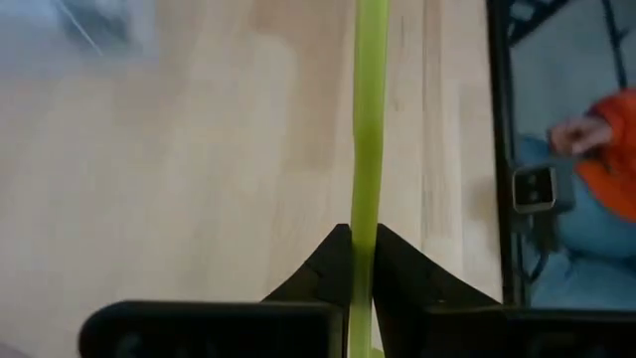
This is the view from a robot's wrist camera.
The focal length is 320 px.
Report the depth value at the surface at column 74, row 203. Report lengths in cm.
24.0
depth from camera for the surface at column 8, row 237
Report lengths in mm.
224
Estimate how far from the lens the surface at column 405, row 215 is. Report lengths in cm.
31.8
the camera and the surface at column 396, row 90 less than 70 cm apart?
Yes.
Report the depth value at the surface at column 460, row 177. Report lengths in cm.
34.9
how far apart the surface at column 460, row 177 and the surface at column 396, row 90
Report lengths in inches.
4.6
